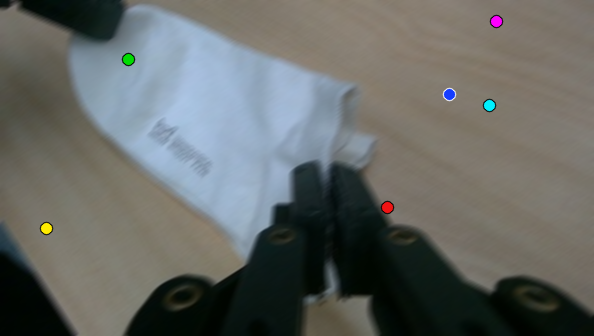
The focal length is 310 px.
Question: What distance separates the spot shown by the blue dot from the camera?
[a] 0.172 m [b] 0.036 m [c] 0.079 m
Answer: a

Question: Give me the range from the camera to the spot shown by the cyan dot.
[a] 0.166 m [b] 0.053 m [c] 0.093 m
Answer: a

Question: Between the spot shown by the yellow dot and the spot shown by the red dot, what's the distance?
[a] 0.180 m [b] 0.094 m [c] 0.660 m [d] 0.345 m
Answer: a

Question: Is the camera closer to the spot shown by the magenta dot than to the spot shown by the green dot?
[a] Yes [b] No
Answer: b

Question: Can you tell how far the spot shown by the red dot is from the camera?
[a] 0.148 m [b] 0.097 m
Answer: a

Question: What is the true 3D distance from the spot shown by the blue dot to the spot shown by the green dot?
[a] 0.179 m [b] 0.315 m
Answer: a

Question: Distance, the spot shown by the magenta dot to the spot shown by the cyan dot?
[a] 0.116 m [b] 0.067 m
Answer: b

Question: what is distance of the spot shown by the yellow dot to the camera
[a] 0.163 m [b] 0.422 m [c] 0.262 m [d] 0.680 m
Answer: a

